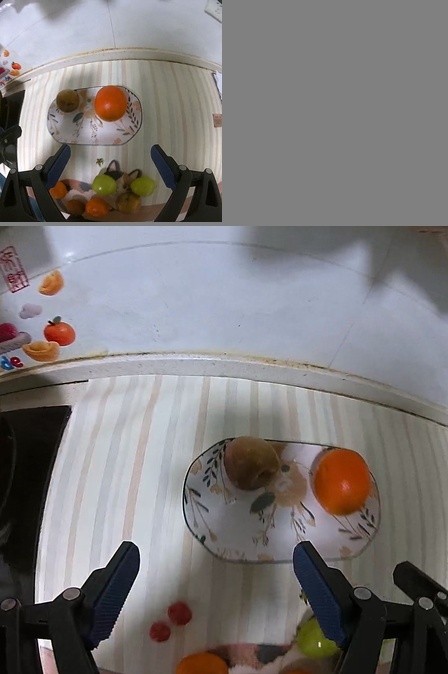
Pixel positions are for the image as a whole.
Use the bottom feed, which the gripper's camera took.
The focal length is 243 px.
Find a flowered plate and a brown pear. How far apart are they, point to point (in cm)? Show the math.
Flowered plate: pixel (210, 534), depth ≈ 28.5 cm
Brown pear: pixel (250, 463), depth ≈ 26.4 cm
Gap across the image ≈ 9.5 cm
Depth gap = 28.5 - 26.4 = 2.1 cm
Straight-line distance = √(gap across the image² + depth gap²) = √(9.5² + 2.1²) = 9.7 cm
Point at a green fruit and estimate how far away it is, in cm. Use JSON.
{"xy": [312, 639], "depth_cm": 22.2}
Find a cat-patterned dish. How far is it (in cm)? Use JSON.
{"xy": [253, 653], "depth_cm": 25.3}
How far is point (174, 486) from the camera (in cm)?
32.2
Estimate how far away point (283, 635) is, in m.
0.26
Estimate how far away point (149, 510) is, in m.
0.31
